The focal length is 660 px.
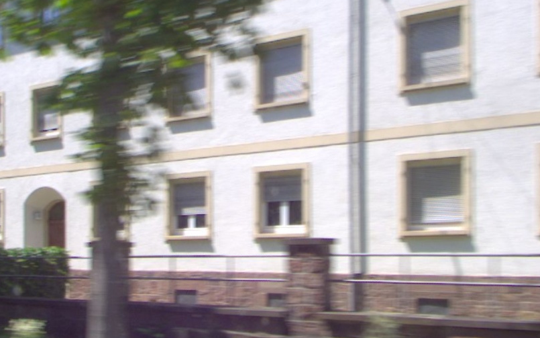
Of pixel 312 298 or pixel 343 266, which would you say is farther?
pixel 343 266

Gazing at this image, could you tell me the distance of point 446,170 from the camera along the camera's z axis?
558 inches

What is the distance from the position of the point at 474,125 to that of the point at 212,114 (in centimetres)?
643

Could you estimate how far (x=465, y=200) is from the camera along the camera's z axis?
13720 millimetres

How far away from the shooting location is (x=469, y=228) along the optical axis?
13.6 metres

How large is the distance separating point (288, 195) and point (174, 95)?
1074cm

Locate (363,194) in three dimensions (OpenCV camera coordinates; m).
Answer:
(2.05, 0.56, 14.80)

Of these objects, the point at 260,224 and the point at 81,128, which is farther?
the point at 260,224

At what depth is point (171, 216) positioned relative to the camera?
17404 mm

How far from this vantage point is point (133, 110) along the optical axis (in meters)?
5.00

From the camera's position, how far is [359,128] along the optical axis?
15018 mm

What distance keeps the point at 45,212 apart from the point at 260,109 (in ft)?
27.8

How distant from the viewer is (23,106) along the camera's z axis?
20.5m

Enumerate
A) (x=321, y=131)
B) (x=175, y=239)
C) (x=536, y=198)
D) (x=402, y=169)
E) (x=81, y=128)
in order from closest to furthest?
(x=81, y=128) → (x=536, y=198) → (x=402, y=169) → (x=321, y=131) → (x=175, y=239)

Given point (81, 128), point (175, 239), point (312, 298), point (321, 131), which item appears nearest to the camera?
point (81, 128)

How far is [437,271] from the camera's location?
45.4 ft

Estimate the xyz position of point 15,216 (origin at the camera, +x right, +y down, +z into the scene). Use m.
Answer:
(-8.06, 1.42, 20.27)

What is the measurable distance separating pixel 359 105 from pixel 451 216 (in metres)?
3.11

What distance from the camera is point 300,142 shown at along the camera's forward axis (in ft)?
51.5

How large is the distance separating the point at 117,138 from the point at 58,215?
55.1ft

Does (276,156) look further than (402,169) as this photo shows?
Yes

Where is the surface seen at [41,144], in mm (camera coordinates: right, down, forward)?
(-7025, -730, 19970)

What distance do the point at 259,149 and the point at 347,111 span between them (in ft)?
7.63
